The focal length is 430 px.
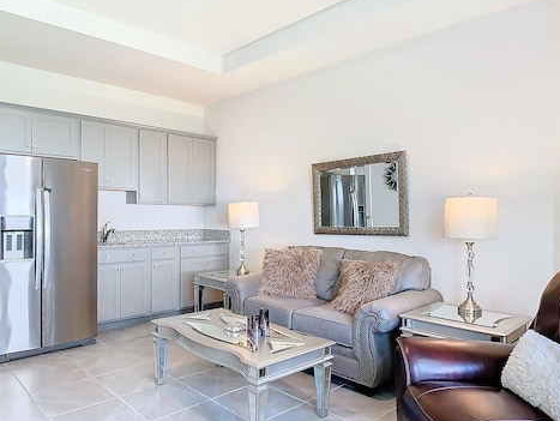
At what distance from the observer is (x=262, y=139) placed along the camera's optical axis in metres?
5.27

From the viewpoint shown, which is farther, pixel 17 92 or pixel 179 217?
pixel 179 217

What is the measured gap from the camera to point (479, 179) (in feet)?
11.3

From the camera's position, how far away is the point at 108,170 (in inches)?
190

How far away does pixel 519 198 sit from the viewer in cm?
324

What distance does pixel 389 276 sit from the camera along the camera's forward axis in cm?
334

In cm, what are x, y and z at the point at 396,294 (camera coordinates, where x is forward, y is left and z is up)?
(336, -90, -66)

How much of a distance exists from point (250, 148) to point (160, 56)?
1.62 meters

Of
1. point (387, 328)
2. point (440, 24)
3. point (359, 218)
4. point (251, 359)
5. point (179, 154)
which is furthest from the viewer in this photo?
point (179, 154)

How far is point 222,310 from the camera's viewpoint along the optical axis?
351 centimetres

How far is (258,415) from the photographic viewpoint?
2.26 meters

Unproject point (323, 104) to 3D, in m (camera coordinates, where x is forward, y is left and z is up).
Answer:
(4.58, -0.45, 1.10)

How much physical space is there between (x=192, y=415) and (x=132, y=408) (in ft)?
1.36

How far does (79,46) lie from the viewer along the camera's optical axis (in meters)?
3.92

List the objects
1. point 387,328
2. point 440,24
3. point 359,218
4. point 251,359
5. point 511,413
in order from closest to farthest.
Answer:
1. point 511,413
2. point 251,359
3. point 387,328
4. point 440,24
5. point 359,218

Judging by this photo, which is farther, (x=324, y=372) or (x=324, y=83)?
(x=324, y=83)

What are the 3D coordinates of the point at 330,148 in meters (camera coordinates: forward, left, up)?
(4.51, -0.52, 0.64)

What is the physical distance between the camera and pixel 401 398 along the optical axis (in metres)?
2.01

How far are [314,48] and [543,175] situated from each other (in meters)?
2.18

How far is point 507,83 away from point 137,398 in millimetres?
3507

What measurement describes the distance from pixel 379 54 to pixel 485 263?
2087 millimetres

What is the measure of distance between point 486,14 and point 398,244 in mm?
1923

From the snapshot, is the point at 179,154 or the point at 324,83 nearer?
the point at 324,83
